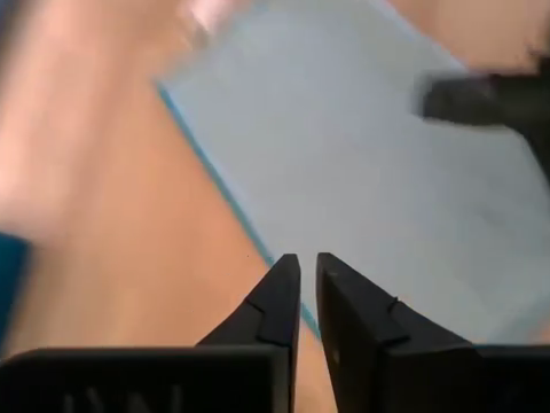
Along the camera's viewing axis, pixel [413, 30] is 11 inches out.
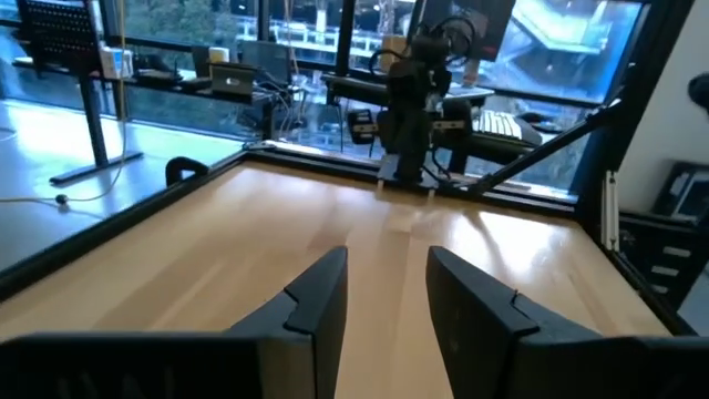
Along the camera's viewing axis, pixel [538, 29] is 110 inches out.
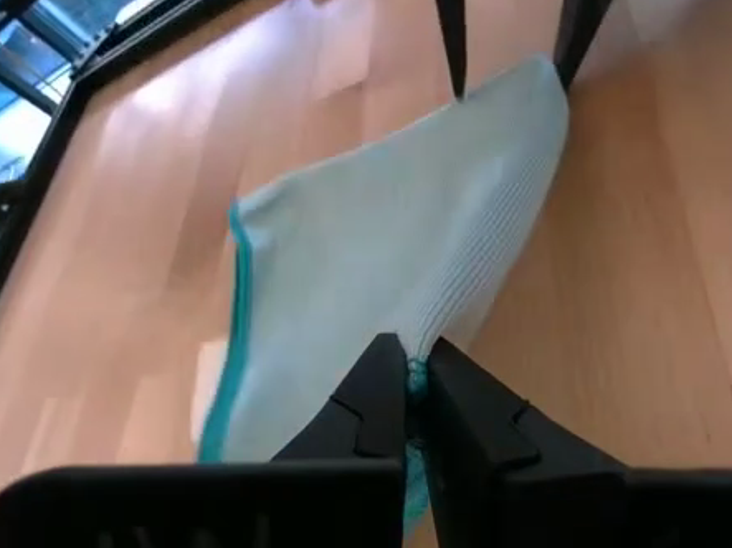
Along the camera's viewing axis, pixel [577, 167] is 8 inches out.
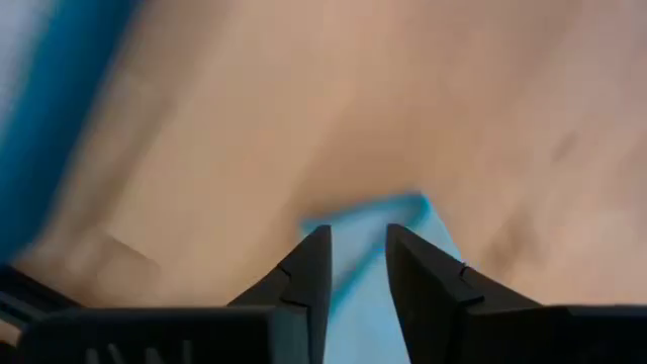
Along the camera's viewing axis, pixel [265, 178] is 9 inches out.
